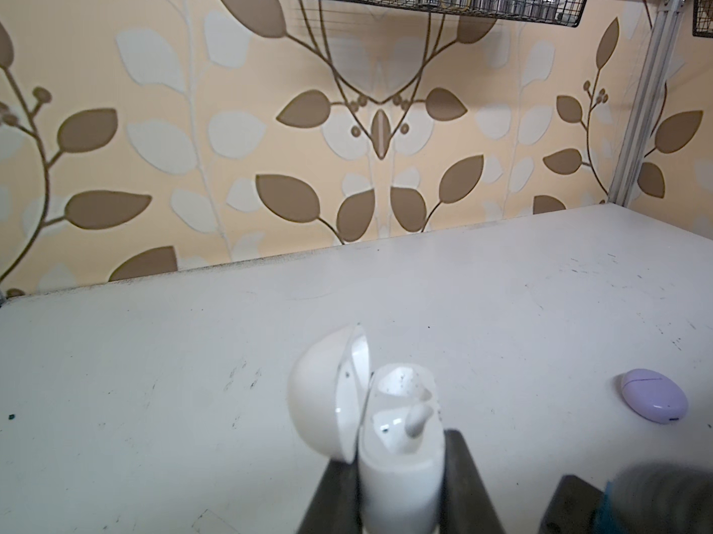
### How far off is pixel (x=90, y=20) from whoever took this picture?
45.6cm.

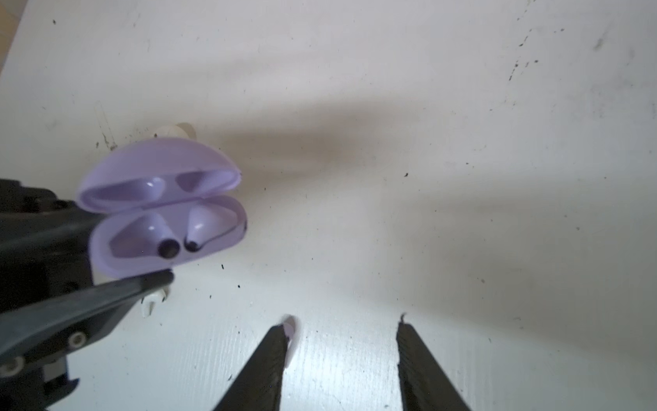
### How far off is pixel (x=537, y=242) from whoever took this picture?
16.4cm.

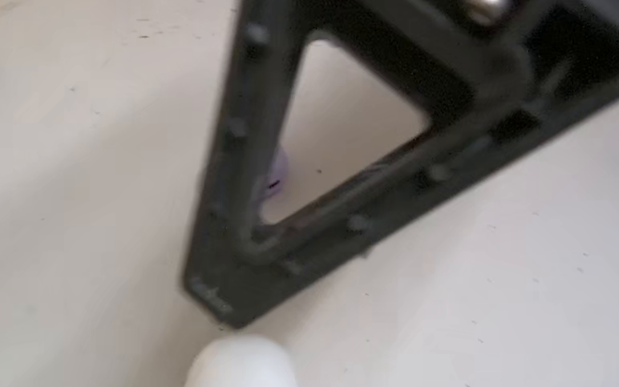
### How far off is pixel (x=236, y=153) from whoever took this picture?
9.8cm.

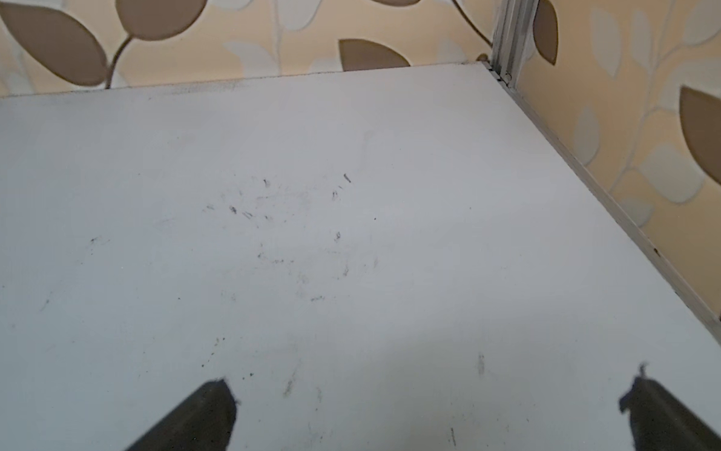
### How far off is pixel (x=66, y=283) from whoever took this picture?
32.3cm.

